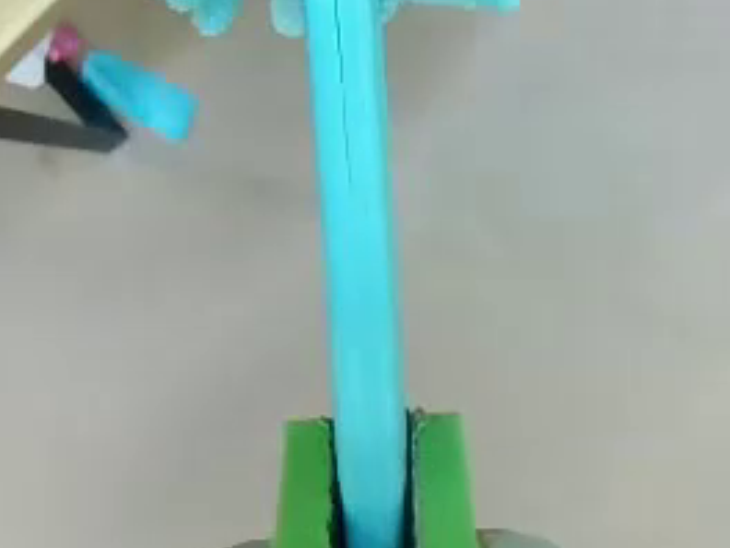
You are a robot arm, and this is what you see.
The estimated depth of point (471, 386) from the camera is 40.4 centimeters.
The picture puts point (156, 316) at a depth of 40.7 centimeters.
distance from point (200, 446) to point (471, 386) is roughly 11.5 centimeters
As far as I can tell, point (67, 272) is 40.7 centimeters from the camera.
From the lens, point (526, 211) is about 39.8 centimeters away.
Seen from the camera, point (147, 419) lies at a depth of 41.0 centimeters.
